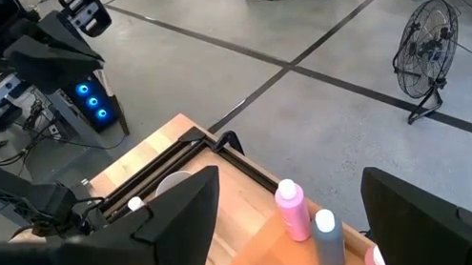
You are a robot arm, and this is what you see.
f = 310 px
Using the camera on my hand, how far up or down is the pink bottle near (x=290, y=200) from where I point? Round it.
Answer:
Nudge it 24 centimeters down.
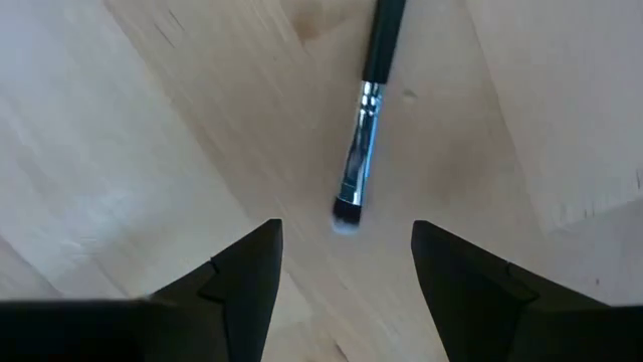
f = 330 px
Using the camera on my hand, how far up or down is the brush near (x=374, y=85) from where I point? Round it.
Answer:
Nudge it 5 centimeters up.
